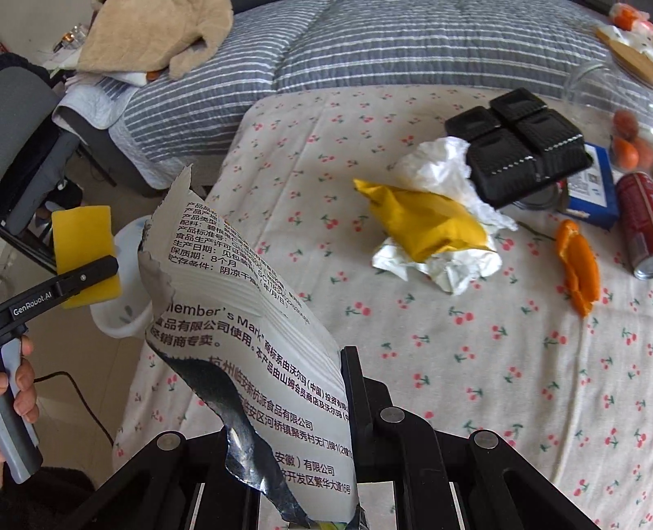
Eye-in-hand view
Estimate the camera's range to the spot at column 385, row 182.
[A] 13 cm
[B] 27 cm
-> B
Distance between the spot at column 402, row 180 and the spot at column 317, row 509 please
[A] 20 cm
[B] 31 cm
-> A
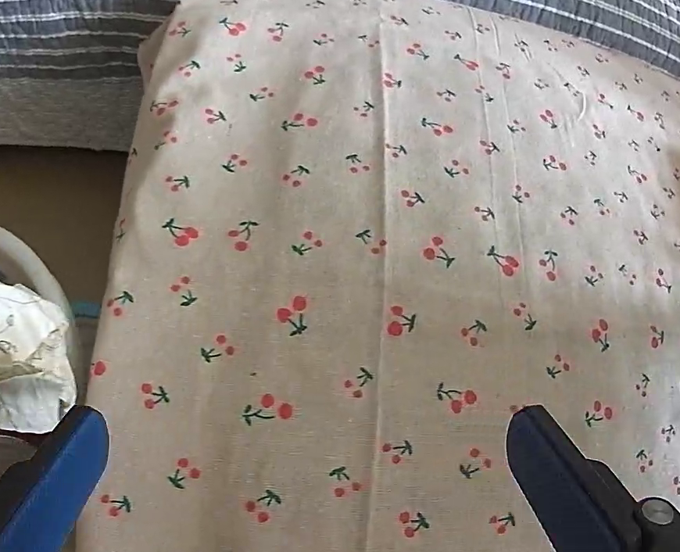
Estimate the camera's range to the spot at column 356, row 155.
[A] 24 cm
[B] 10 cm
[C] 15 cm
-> A
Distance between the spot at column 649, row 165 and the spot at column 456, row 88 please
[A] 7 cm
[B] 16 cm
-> B
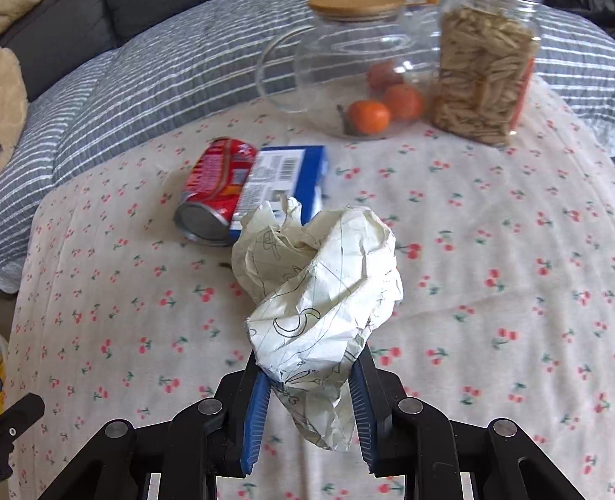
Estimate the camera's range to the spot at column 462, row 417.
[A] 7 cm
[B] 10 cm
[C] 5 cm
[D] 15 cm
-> D
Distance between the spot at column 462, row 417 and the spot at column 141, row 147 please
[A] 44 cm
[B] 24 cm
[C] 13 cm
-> A
